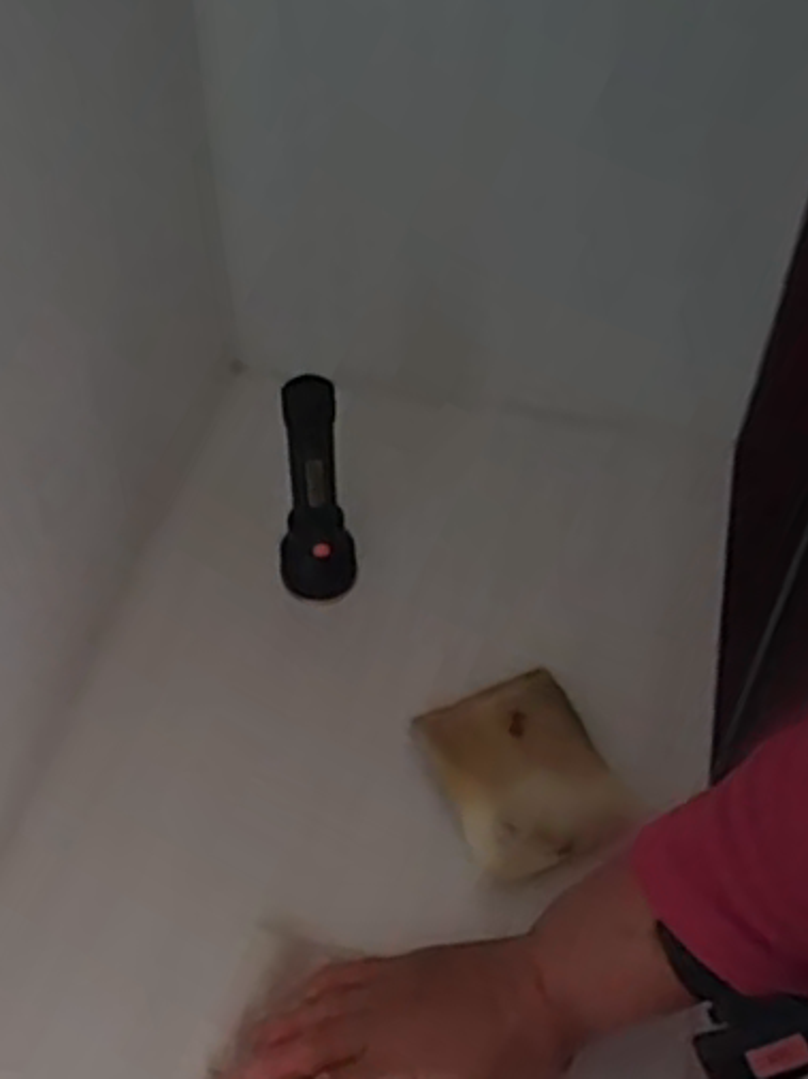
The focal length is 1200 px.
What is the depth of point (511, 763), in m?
0.631
